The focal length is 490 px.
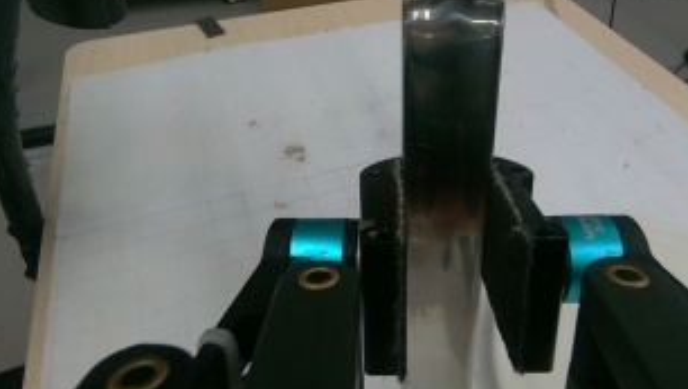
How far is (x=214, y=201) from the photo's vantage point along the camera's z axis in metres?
0.359

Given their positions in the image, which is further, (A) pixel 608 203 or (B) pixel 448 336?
(A) pixel 608 203

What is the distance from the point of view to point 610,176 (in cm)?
35.9

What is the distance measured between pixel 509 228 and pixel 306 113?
361mm

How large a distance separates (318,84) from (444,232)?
0.390m

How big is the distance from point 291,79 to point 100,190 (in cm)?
18.8

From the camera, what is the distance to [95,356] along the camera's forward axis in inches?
11.12

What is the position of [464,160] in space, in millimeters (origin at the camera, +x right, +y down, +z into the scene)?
(19, -5, 78)

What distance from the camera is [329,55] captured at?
1.609ft

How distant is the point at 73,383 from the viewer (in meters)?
0.273

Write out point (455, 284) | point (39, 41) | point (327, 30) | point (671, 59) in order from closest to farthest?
point (455, 284), point (327, 30), point (671, 59), point (39, 41)

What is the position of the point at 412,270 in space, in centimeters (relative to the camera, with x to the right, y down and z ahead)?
(1.2, 1.4, 8.7)

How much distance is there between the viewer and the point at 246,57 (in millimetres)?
492

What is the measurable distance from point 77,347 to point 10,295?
3.257ft

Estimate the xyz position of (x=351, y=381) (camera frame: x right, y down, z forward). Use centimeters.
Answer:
(0.1, 1.9, 5.1)

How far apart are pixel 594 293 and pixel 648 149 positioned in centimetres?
38.6

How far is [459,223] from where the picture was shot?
3.19 inches

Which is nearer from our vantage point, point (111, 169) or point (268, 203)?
point (268, 203)

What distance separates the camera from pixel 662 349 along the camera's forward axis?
5.1cm

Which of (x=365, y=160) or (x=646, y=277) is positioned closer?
(x=646, y=277)

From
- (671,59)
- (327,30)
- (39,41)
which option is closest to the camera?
(327,30)

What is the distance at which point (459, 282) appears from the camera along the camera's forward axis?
86 mm

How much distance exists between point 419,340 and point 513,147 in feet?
1.060
